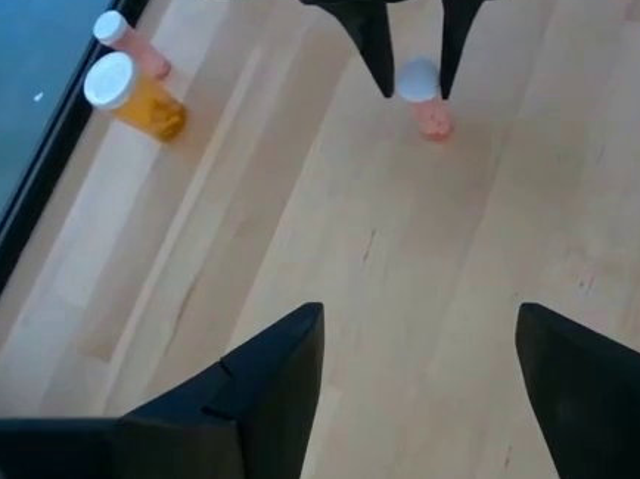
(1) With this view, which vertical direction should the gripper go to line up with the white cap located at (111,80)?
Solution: Up.
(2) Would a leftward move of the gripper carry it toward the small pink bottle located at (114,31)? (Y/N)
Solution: Y.
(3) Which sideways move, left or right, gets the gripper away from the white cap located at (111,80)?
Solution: Right.
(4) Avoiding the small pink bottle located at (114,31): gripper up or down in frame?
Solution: Down.
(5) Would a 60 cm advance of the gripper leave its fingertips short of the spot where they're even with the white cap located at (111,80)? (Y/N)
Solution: N.
